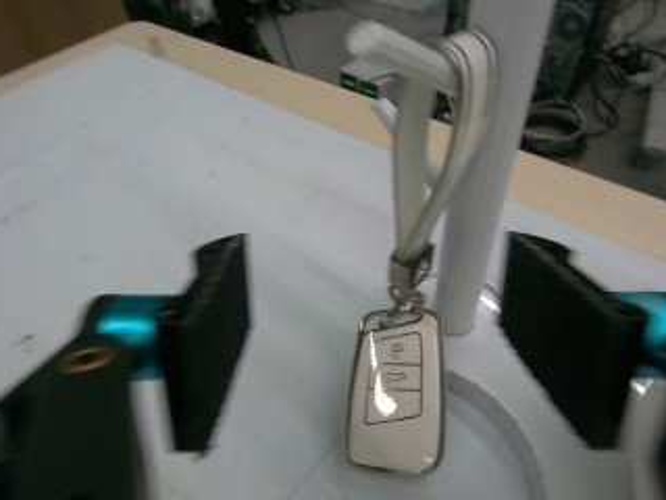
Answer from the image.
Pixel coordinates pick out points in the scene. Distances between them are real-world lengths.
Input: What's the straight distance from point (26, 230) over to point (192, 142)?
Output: 0.133 meters
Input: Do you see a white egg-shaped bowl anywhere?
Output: nope
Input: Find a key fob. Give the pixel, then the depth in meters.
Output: (396, 392), 0.188 meters
